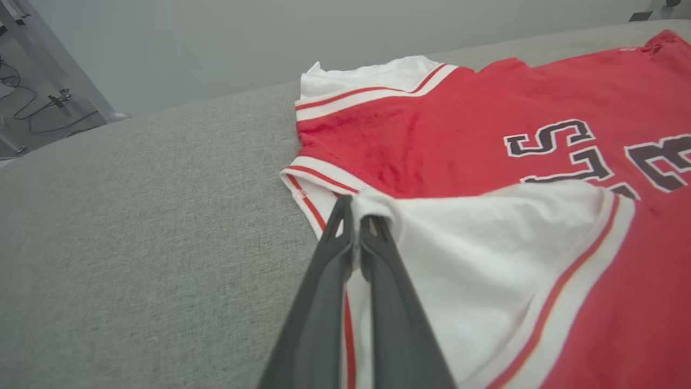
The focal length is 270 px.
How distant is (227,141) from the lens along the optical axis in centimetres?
21.6

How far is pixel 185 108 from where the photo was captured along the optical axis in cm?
27.6

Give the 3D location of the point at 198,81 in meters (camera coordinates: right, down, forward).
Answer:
(-0.270, -0.192, 0.480)

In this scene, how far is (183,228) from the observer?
0.531 feet

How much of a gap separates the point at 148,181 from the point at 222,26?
34.8cm

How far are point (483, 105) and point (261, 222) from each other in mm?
193

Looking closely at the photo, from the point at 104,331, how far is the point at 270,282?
88 millimetres

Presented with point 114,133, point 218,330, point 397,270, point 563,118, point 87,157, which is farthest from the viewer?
point 114,133

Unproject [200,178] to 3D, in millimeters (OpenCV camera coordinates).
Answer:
(-105, -6, 189)

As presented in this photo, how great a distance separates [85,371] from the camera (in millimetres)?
116

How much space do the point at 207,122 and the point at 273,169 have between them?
0.10 meters

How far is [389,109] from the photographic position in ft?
0.67

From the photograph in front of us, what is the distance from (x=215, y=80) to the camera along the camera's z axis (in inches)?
19.07

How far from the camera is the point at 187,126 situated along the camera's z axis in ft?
0.79

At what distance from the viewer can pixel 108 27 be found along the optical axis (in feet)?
1.26

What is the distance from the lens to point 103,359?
119 mm

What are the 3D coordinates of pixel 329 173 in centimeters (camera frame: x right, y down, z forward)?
(-1.0, -0.8, 16.8)

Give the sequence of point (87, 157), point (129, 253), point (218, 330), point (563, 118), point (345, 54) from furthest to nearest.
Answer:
1. point (345, 54)
2. point (87, 157)
3. point (563, 118)
4. point (129, 253)
5. point (218, 330)

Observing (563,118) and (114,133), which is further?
(114,133)

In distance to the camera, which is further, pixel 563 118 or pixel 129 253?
pixel 563 118

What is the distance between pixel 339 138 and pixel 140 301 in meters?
0.16

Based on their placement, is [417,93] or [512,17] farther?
[512,17]

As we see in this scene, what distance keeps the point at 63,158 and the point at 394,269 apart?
1.059 feet
